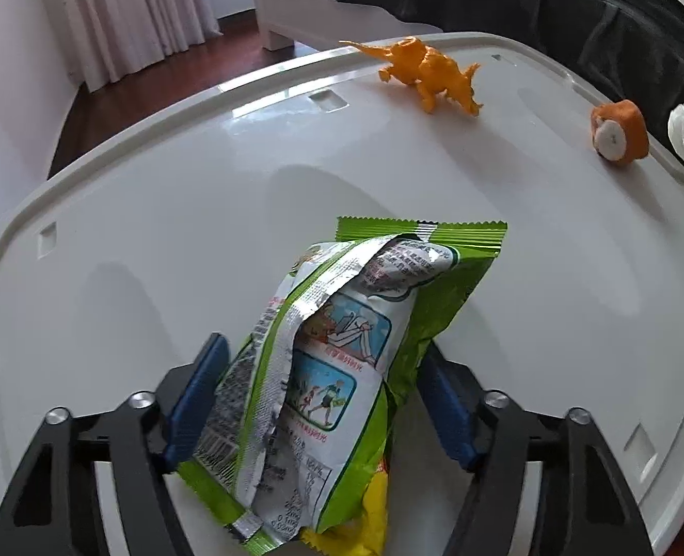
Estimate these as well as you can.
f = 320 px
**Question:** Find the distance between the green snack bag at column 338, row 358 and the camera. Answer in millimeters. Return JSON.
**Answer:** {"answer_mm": 82}

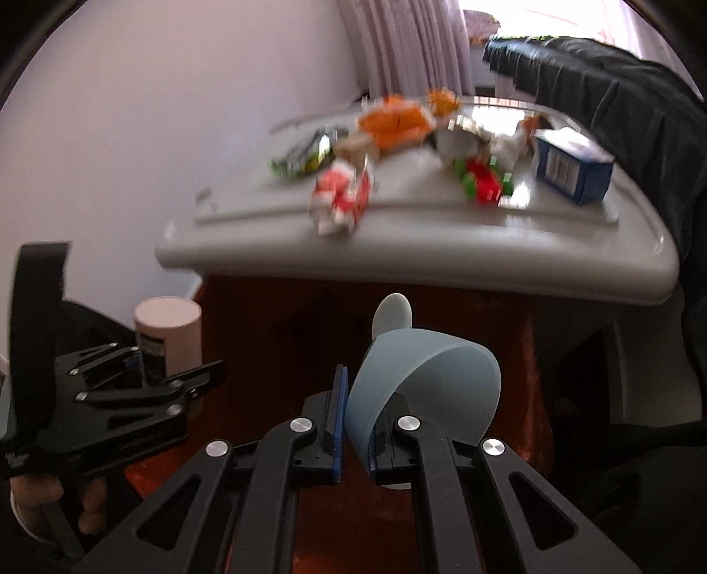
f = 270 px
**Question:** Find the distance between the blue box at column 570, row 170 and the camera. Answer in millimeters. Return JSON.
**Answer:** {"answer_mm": 159}

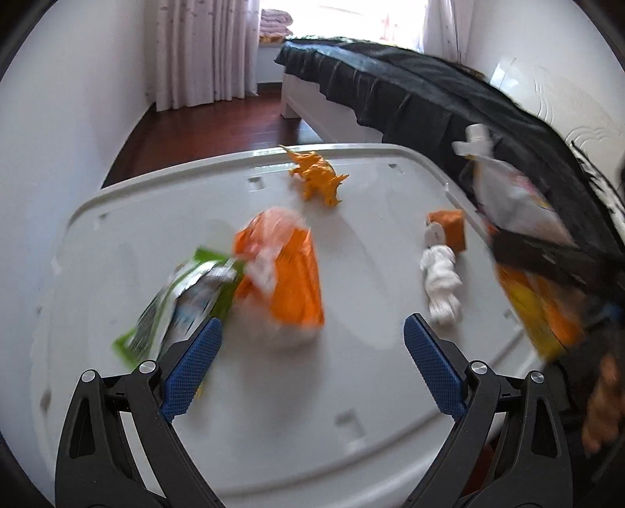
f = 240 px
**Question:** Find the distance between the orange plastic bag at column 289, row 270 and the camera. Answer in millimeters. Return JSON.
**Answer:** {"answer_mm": 167}

